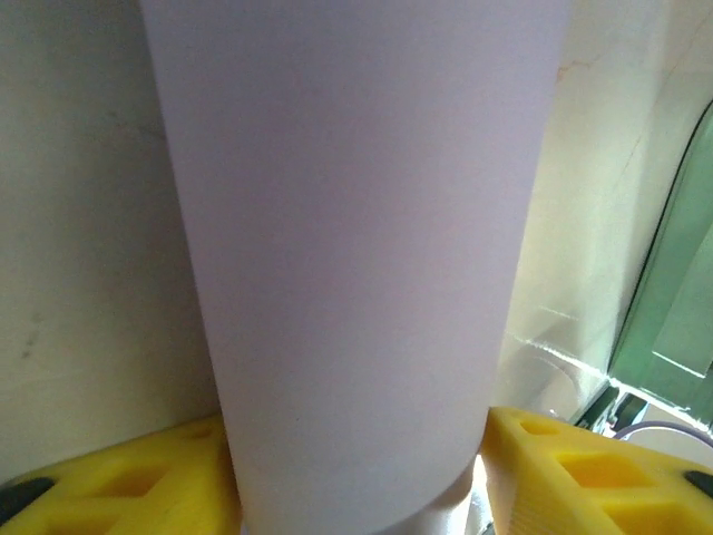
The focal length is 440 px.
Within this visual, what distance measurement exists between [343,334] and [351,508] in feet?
0.113

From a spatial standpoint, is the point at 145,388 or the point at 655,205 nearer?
the point at 145,388

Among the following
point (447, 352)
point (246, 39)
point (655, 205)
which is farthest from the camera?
point (655, 205)

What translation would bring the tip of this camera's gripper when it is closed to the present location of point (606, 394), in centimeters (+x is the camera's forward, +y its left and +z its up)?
(31.8, -23.5, -8.6)

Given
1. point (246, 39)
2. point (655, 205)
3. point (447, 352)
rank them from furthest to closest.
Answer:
point (655, 205), point (447, 352), point (246, 39)

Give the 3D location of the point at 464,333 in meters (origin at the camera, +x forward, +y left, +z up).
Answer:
(0.062, -0.015, -0.010)

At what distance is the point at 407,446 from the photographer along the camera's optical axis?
6.7 cm

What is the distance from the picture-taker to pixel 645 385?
353 mm

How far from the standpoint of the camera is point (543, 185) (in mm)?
154

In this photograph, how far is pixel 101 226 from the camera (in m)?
0.060

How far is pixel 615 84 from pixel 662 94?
0.222 ft

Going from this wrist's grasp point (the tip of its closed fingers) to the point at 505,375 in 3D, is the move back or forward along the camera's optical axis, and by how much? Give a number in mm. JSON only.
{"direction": "forward", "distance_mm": 107}

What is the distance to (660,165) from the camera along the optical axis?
25.5 centimetres

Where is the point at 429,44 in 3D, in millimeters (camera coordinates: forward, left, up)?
(42, -7, 21)

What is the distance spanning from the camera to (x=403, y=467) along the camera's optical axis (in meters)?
0.069

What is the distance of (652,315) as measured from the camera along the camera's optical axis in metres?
0.327

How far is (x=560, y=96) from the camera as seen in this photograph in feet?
0.454

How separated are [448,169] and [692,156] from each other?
32.3 cm

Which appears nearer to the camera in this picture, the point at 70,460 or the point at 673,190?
the point at 70,460

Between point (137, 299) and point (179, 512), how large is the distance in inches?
1.24

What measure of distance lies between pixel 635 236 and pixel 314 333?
0.957ft

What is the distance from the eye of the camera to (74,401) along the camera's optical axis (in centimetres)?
6.6

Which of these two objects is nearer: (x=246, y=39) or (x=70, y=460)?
(x=246, y=39)

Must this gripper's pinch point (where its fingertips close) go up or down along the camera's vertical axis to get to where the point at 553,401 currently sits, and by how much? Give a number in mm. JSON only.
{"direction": "down", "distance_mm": 53}

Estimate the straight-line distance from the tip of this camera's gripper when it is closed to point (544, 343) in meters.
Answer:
0.160

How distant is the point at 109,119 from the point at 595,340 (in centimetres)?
32.6

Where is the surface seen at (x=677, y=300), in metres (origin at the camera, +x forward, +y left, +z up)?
(0.307, -0.227, -0.024)
